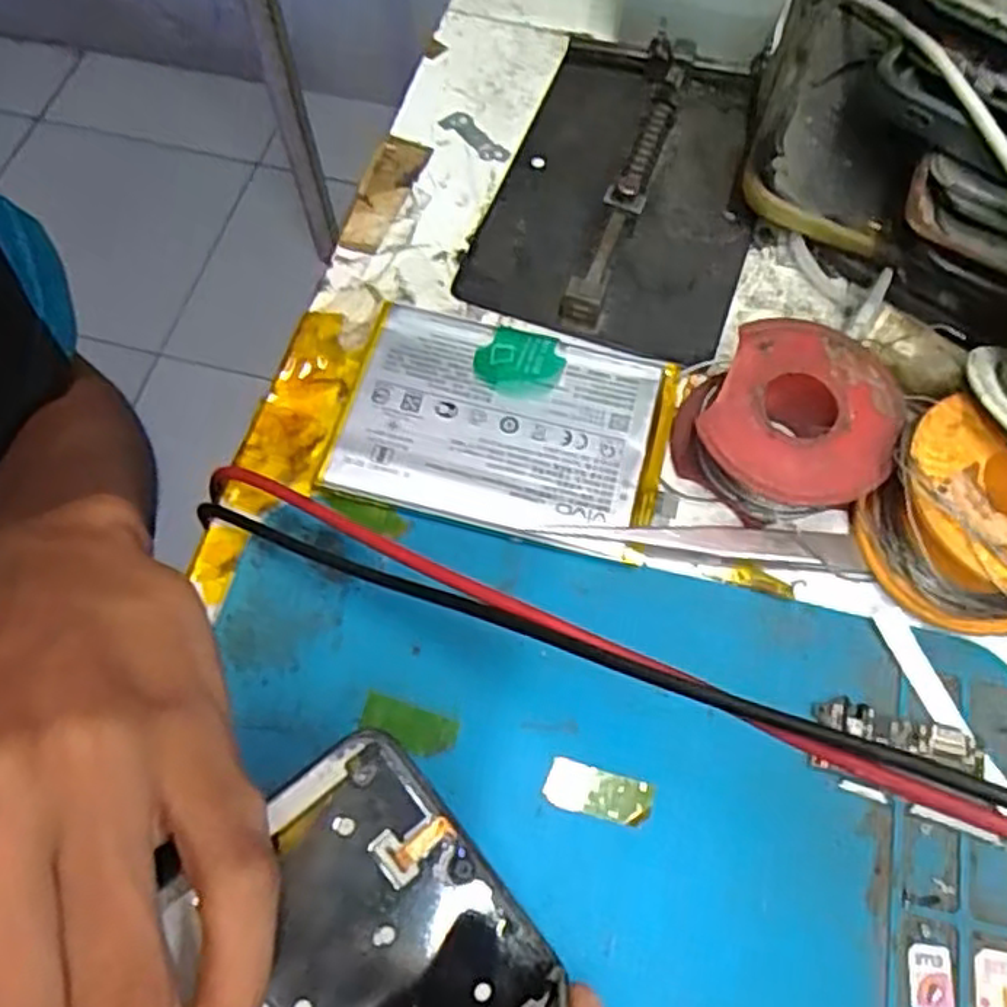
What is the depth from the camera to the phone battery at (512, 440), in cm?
22.8
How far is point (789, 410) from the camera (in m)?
0.207
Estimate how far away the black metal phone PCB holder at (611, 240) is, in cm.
26.3
